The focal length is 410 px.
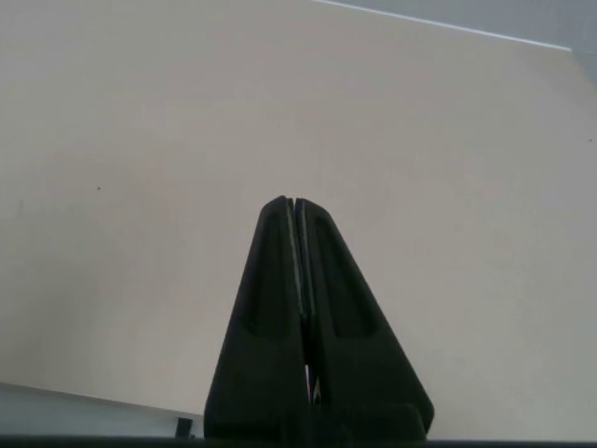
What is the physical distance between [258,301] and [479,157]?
44.5 cm

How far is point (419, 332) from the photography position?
0.320 metres

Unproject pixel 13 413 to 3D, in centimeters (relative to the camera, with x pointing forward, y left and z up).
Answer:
(23.5, 17.6, -11.7)

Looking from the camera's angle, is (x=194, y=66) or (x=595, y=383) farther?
(x=194, y=66)

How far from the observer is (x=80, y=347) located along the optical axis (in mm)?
258

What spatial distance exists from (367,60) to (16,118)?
41.7 cm

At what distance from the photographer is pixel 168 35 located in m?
0.492

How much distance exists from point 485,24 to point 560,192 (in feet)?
1.072

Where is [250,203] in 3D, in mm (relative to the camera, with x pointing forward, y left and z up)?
(359, 43, 18)

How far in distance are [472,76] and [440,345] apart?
40.4 centimetres

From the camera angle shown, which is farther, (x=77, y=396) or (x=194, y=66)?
(x=194, y=66)

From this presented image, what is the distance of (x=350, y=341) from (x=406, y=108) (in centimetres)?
46.4

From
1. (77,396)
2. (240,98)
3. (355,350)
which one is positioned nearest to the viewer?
(355,350)

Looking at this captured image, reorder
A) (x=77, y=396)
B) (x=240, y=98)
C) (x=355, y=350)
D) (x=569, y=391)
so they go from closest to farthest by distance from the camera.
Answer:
1. (x=355, y=350)
2. (x=77, y=396)
3. (x=569, y=391)
4. (x=240, y=98)

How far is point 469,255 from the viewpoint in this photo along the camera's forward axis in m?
0.376

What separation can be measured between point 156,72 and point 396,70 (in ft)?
1.000

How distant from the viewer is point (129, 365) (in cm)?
25.9

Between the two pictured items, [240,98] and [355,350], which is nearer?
[355,350]

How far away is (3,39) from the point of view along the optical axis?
42.7 cm

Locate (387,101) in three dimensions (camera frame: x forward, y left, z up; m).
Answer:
(0.496, -0.104, 0.146)

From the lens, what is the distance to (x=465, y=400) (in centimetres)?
29.7

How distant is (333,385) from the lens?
0.066 metres

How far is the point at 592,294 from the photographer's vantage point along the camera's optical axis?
377 millimetres
